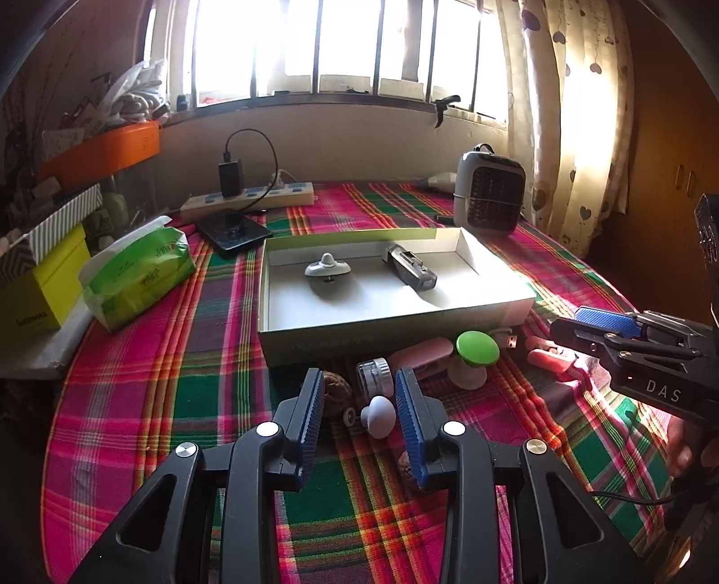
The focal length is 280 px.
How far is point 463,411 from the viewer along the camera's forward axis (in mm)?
174

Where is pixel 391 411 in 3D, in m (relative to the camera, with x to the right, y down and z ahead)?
(0.019, 0.062, 0.154)

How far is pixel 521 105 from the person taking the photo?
1.462 ft

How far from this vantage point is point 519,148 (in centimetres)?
51.4

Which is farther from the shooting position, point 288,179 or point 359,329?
point 288,179

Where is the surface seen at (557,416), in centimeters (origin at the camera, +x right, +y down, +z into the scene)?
(15.6, 8.7, 16.4)

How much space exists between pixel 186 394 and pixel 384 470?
149 mm

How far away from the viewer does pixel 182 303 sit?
0.808 ft

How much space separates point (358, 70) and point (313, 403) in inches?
28.98

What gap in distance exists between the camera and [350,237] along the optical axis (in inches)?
11.95

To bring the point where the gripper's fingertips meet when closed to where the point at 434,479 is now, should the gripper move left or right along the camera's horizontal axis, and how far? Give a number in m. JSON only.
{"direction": "right", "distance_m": 0.021}

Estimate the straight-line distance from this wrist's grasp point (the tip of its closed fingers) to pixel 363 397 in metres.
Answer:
0.058

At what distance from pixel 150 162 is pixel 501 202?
695mm

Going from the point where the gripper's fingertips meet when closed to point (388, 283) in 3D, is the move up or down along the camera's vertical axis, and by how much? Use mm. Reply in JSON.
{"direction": "up", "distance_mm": 58}

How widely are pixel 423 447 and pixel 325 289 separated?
0.214m

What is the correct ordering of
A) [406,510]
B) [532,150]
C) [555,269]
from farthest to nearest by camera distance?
[532,150] > [555,269] > [406,510]

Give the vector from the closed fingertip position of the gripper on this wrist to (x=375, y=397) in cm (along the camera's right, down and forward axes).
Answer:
(1.0, 2.0, 2.8)

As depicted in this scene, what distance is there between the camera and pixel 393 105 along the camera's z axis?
529 millimetres

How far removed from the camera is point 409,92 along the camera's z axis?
1.816ft

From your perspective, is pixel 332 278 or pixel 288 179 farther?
pixel 288 179

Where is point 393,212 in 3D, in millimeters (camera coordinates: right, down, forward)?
(61, -163, 461)

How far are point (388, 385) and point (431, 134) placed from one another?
2.176ft

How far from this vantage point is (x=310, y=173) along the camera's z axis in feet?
1.932

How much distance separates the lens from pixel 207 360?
0.644 ft

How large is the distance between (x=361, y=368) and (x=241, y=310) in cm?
13.9

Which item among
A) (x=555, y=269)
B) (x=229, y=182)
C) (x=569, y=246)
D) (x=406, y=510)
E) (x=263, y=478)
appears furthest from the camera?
(x=569, y=246)
